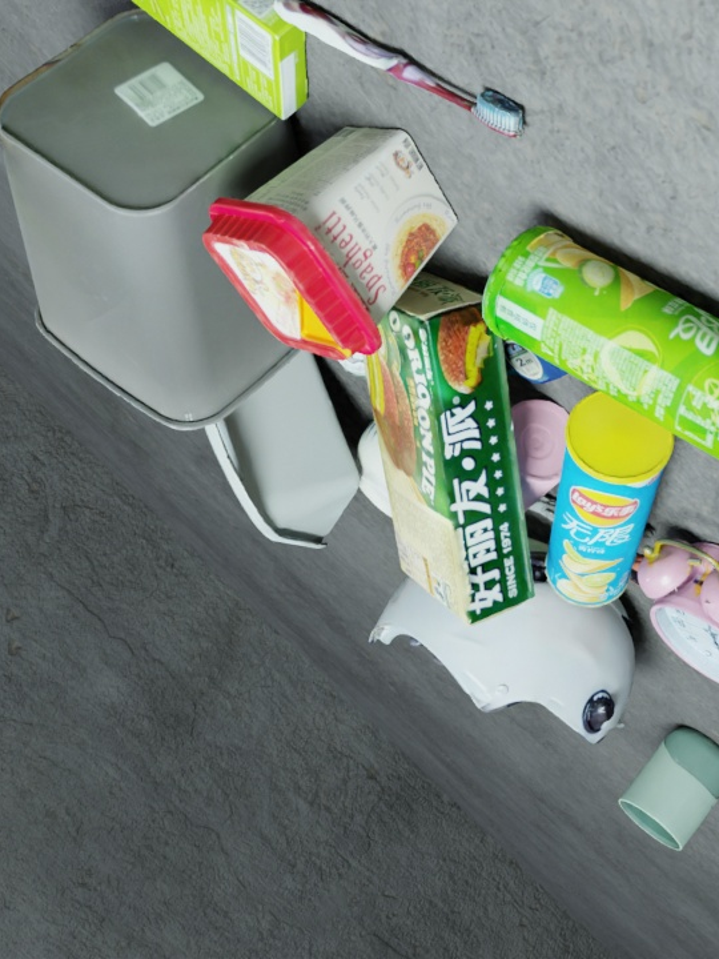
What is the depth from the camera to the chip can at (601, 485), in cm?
88.2
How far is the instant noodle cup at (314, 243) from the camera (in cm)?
78.3
